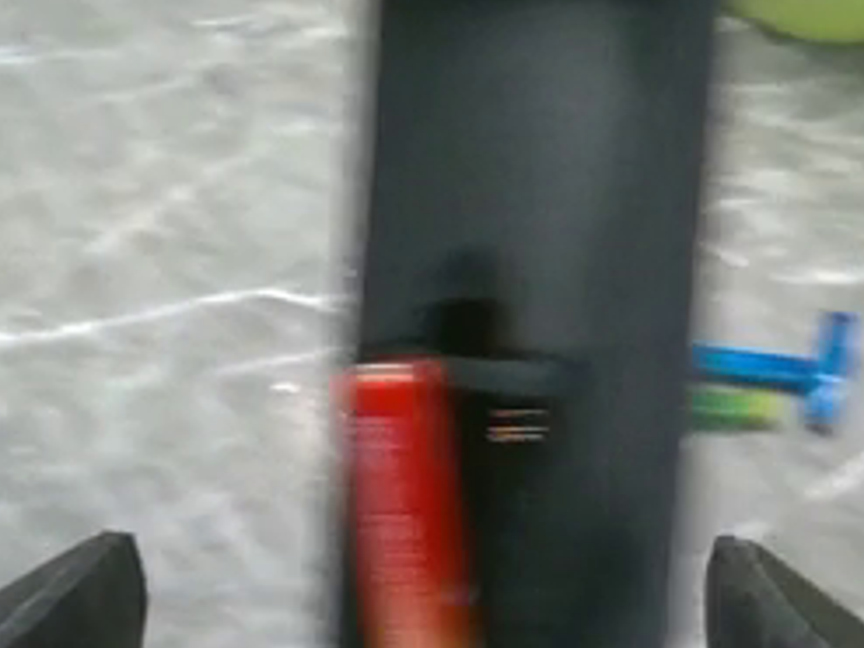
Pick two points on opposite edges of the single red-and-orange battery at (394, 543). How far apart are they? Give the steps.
Actual span ≈ 1.3 cm
Endpoints: (355, 548), (462, 536)
Span in the image = sqrt((462 - 355)^2 + (548 - 536)^2) = 108 px
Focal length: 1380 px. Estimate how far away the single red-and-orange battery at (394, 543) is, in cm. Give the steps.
Depth = focal length * actual span / span in the image = 1380 * 1.3 / 108 = 16.6 cm
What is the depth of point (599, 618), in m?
0.160
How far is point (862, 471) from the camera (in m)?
0.455
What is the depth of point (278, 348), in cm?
48.0
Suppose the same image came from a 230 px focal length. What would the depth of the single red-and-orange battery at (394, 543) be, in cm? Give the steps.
Depth = focal length * actual span / span in the image = 230 * 1.3 / 108 = 2.8 cm
